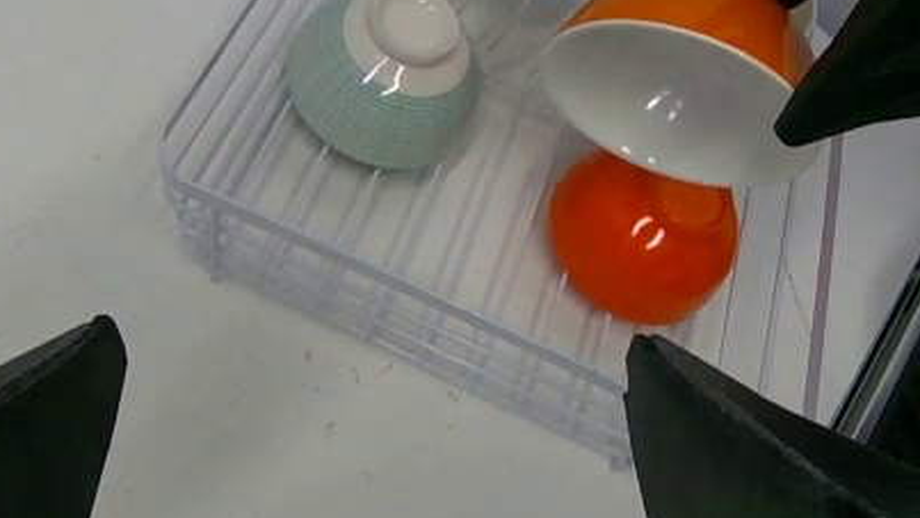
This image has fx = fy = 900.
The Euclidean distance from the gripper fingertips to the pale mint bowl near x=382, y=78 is 323 millimetres.
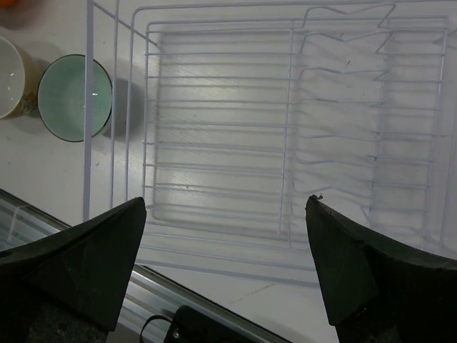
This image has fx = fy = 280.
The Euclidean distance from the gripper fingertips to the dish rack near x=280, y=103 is 252 millimetres.
